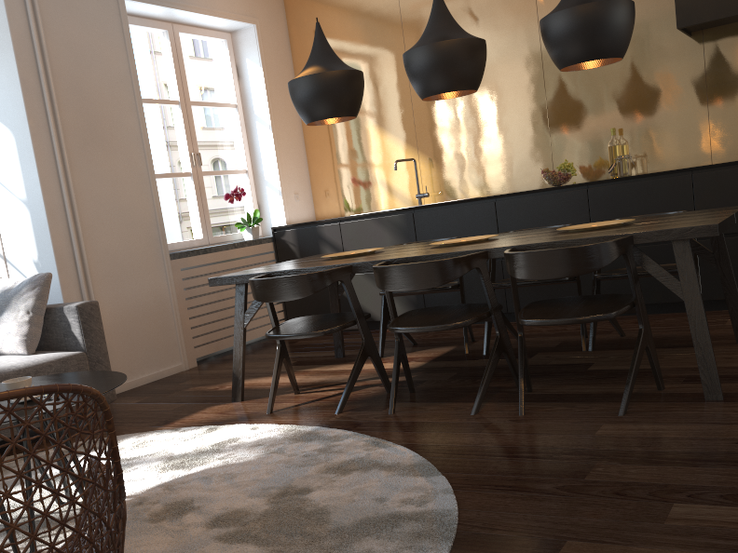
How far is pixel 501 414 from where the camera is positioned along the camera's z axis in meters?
3.41

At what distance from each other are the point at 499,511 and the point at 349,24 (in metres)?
5.29

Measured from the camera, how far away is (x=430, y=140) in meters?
6.66

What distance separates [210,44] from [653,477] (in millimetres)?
53338

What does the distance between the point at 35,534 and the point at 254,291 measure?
261cm

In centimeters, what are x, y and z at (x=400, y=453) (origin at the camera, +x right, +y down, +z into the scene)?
(12, 66, 302)

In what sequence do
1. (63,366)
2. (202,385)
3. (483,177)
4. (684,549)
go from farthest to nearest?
(483,177) → (202,385) → (63,366) → (684,549)

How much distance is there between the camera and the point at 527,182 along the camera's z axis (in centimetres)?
631

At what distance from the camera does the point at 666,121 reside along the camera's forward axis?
5.79m

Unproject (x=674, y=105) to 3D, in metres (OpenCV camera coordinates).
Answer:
(2.06, -1.15, 5.75)

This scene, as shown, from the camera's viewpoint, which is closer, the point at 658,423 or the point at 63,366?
the point at 658,423

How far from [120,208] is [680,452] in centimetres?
386

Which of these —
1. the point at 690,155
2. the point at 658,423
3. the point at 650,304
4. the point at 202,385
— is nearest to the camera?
the point at 658,423

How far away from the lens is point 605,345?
454 centimetres

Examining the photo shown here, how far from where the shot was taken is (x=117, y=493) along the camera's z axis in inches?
58.1

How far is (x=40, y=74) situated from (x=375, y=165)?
113 inches

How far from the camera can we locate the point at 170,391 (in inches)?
195

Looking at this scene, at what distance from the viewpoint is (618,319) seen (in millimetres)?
5310

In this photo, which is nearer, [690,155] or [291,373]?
[291,373]

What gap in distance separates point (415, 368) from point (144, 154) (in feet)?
7.82

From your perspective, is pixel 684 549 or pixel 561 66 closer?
pixel 684 549

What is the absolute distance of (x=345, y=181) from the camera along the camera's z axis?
23.2ft

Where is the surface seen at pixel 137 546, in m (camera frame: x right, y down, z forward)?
(-0.70, 0.82, 2.42)
